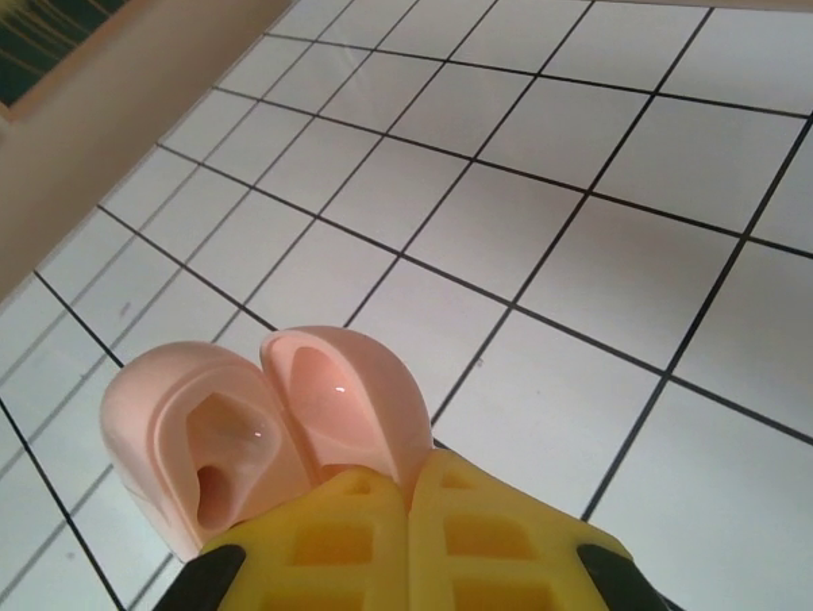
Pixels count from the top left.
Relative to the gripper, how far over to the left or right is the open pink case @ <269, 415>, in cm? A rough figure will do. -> 2 centimetres left.
